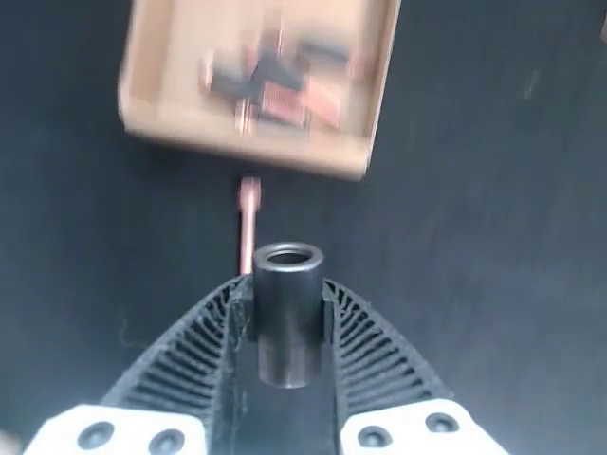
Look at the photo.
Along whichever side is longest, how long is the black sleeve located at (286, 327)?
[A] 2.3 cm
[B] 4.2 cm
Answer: B
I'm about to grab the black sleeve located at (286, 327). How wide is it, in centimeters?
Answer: 2.0 cm.
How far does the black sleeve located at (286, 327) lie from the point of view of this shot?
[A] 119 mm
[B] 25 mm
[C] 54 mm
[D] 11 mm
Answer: A
